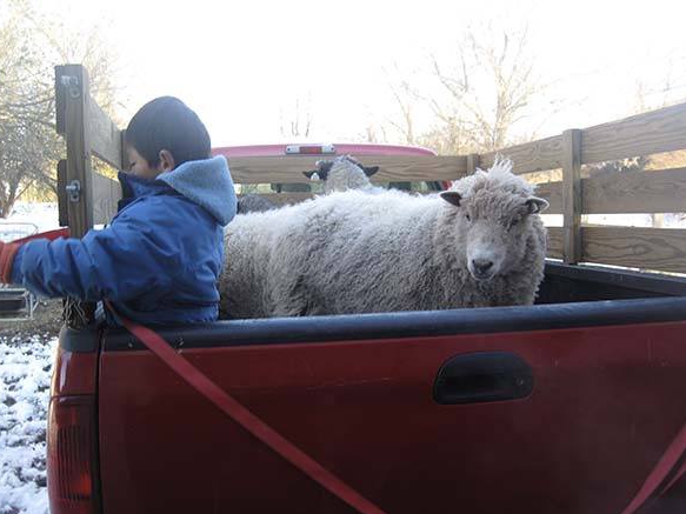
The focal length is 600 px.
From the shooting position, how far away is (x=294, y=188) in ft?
19.7

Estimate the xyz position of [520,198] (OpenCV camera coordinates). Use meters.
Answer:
(1.12, -0.37, 3.79)

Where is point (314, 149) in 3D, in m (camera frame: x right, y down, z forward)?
(-0.27, -1.02, 5.72)

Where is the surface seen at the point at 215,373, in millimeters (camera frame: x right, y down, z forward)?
(-300, 275, 1416)

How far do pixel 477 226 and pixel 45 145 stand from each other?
1691 centimetres

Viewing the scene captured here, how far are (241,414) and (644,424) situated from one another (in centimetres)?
110

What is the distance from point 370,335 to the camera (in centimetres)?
151

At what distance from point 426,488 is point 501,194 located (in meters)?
2.55

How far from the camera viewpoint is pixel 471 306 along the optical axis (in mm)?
3559

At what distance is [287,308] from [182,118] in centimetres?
184

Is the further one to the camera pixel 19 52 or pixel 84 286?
pixel 19 52

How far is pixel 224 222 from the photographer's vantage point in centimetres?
191

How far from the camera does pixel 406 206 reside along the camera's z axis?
163 inches

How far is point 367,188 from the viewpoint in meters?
5.00

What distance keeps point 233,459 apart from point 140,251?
0.60m

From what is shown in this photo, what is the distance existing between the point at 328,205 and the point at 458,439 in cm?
268

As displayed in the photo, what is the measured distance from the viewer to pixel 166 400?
4.56ft

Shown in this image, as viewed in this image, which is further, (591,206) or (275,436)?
(591,206)

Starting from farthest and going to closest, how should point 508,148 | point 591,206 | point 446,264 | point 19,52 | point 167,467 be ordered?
point 19,52, point 508,148, point 591,206, point 446,264, point 167,467

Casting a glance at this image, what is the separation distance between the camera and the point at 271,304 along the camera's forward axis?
3871 millimetres

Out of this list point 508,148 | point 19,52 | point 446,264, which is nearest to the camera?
point 446,264

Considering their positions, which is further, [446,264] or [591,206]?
[591,206]

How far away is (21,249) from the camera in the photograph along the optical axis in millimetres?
1528
